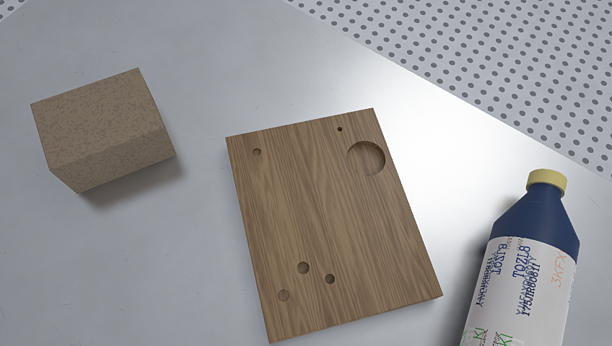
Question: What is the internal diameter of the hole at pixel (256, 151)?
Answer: approx. 0.3 inches

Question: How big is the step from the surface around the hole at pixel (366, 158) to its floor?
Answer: approx. 0.3 inches

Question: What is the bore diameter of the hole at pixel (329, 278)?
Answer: approx. 0.3 inches

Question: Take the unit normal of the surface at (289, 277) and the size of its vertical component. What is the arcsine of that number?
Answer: approx. 90°

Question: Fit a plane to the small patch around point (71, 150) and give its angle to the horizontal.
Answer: approx. 0°

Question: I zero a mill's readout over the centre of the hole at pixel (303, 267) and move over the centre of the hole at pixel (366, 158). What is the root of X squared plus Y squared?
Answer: approx. 4.5 inches

